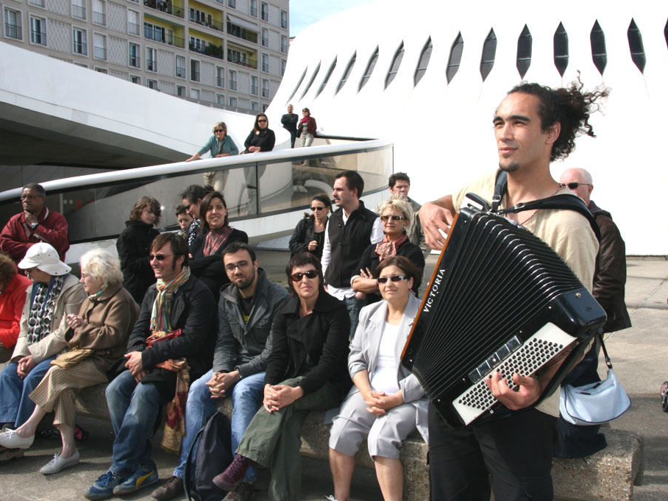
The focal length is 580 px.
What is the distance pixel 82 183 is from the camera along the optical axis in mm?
9090

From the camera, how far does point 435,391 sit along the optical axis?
204 centimetres

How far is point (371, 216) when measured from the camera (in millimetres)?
5343

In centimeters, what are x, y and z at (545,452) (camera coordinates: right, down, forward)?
(76, 73, 207)

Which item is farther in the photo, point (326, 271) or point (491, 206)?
point (326, 271)

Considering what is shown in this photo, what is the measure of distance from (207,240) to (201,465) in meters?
2.43

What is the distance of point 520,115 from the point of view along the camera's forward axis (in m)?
1.97

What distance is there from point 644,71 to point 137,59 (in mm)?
45415

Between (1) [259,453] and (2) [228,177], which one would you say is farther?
(2) [228,177]

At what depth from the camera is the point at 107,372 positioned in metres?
4.50

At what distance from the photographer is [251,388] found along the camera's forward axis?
3.87 metres

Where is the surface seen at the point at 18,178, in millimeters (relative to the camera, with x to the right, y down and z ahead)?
(-10498, -2401, 19552)

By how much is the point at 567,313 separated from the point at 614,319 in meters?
2.40

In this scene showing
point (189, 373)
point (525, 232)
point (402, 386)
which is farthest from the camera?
point (189, 373)

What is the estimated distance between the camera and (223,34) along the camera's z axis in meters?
62.4

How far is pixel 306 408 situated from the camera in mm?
3689

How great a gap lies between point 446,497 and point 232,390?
2.14m

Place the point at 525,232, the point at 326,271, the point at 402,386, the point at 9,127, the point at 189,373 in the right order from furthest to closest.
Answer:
the point at 9,127 > the point at 326,271 > the point at 189,373 > the point at 402,386 > the point at 525,232

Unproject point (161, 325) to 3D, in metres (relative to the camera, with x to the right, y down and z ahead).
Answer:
(-1.29, 0.56, 4.37)

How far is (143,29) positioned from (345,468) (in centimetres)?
5686

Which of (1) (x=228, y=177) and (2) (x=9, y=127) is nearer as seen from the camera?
(1) (x=228, y=177)

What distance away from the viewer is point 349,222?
5342mm

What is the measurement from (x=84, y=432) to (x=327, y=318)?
91.2 inches
